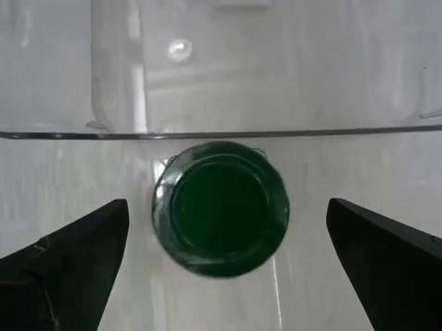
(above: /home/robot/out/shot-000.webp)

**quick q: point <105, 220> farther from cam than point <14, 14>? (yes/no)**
no

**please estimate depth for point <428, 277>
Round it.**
7 centimeters

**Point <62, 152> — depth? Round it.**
20 centimeters

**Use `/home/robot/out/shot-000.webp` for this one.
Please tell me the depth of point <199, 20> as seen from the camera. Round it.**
20 centimeters

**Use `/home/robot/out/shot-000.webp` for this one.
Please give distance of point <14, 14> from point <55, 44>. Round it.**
4 centimeters

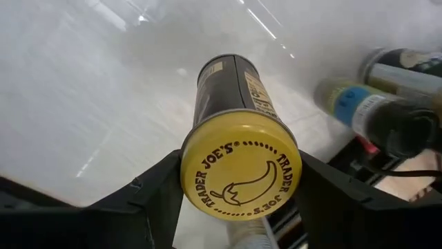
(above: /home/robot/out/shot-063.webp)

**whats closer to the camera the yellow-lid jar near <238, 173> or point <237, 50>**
the yellow-lid jar near <238, 173>

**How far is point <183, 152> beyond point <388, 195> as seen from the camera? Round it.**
3 centimeters

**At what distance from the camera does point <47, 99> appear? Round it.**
22 centimeters

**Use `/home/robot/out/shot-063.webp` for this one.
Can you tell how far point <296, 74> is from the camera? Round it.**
25 centimeters

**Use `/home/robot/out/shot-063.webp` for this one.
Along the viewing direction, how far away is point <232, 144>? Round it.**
8 centimeters

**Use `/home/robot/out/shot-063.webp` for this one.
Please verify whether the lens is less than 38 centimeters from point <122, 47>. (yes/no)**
yes

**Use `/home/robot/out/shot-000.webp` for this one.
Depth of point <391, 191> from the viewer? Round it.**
20 centimeters

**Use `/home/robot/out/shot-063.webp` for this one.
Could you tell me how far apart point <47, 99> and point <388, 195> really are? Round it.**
28 centimeters

